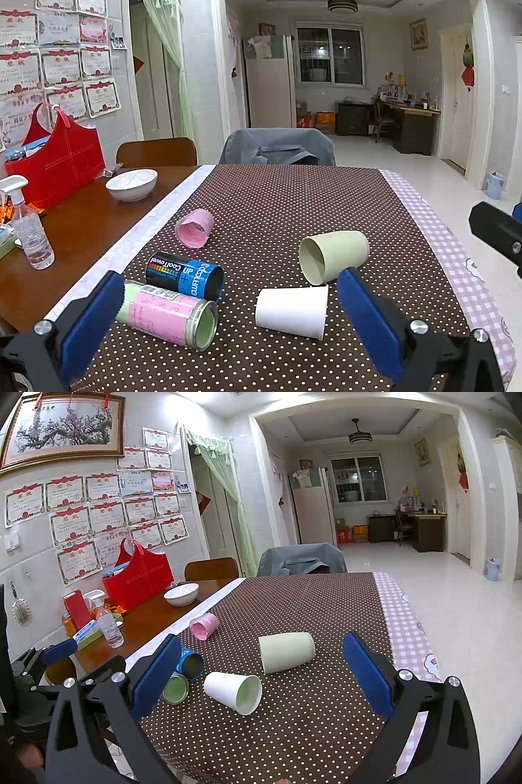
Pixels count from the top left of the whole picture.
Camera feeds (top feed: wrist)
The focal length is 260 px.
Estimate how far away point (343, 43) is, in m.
3.812
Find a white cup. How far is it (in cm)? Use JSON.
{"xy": [291, 312], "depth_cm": 26.6}
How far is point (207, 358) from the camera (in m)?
0.274
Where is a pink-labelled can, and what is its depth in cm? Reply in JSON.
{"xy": [166, 315], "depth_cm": 27.7}
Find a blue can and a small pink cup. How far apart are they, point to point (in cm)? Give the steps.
Blue can: at (185, 276), depth ≈ 32.9 cm
Small pink cup: at (195, 228), depth ≈ 47.6 cm
Gap in the image plane ≈ 4.6 cm
Depth gap = 47.6 - 32.9 = 14.7 cm
Total distance = √(gap in the image plane² + depth gap²) = √(4.6² + 14.7²) = 15.4 cm
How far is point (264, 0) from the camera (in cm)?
329.3
